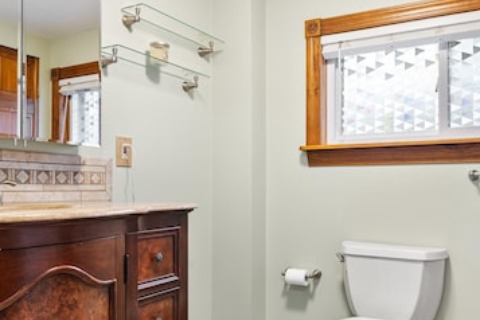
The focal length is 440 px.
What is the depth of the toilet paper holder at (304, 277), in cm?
236.5
